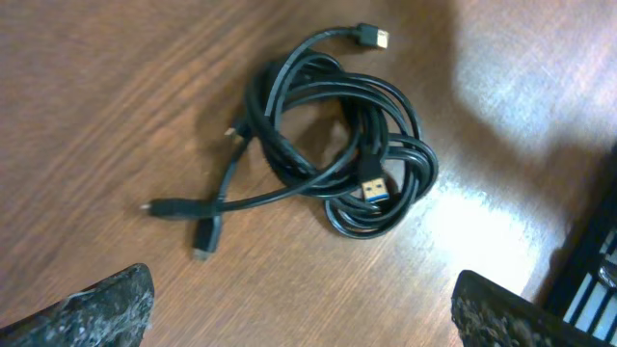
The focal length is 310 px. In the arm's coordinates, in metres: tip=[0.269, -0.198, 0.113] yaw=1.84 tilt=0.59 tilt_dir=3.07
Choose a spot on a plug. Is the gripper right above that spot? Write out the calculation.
Plug: at (373, 37)
Where the gripper would land: (267, 239)
Error right in the picture ≈ 0.074 m
Error up in the picture ≈ 0.150 m
Picture right, in the arm's axes = (cos(yaw), sin(yaw)) = (cos(1.84), sin(1.84)) = (-0.266, 0.964)
Picture up, in the arm's axes = (-sin(yaw), cos(yaw)) = (-0.964, -0.266)
Move = error right · picture right + error up · picture up = 0.074 · (-0.266, 0.964) + 0.150 · (-0.964, -0.266) = (-0.164, 0.031) m
New position = tip + move = (0.269, -0.198) + (-0.164, 0.031) = (0.105, -0.167) m
Distance to move = √((-0.164)² + 0.031²) = 0.167 m
Lined up (within 0.02 m)? 0.167 ≥ 0.02, so no
